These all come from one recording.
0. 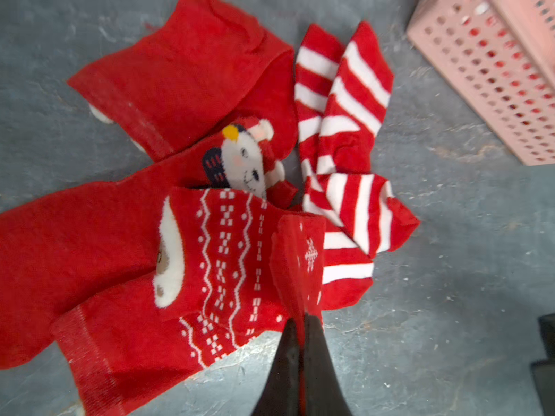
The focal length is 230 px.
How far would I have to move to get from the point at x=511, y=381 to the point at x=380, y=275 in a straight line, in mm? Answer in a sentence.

I get 270 mm.

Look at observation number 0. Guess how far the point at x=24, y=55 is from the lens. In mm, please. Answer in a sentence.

I'd estimate 164 mm.

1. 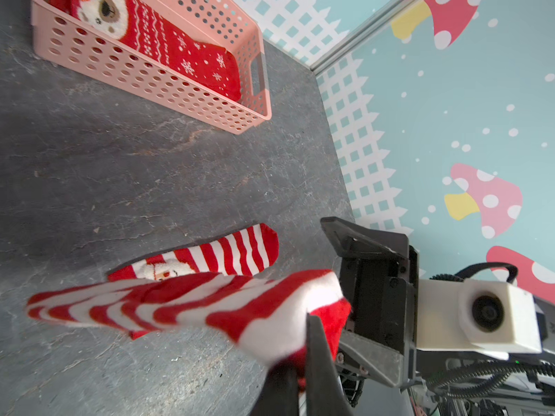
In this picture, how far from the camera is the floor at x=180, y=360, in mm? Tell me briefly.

Roughly 304 mm from the viewpoint.

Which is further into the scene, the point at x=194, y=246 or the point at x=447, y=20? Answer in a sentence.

I'd go with the point at x=447, y=20.

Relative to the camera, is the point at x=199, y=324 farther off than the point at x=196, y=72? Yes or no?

no

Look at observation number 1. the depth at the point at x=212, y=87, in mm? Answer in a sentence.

I'd estimate 414 mm.

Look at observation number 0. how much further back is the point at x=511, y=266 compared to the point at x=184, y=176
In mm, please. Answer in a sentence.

It's 136 mm farther away.

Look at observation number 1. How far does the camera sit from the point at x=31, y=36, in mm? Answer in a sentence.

The depth is 282 mm.

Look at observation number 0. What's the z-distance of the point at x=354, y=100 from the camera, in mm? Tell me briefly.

Maybe 205 mm.

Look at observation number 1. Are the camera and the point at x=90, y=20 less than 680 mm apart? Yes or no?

yes

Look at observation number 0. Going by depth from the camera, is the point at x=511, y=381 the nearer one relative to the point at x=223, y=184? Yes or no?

no

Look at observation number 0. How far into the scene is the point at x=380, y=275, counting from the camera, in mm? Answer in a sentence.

The depth is 235 mm.

